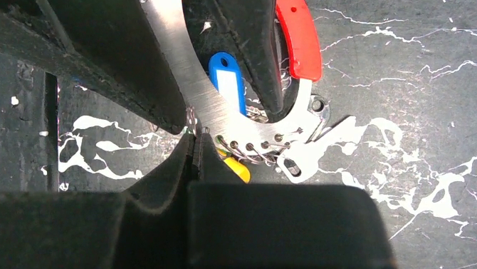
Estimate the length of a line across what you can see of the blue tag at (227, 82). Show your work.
Actual size: about 3.5 cm
Edges: (218, 53), (237, 110)
Apparent size = sqrt((237 - 218)^2 + (110 - 53)^2) = 60 px
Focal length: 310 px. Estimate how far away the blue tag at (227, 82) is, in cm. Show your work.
Distance from the camera = focal length * actual size / apparent size = 310 * 3.5 / 60 = 18.1 cm
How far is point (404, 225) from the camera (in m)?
0.185
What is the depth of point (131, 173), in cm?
20.0
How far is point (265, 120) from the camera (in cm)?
18.4
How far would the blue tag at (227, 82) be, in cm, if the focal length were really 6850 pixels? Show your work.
Distance from the camera = focal length * actual size / apparent size = 6850 * 3.5 / 60 = 399.6 cm
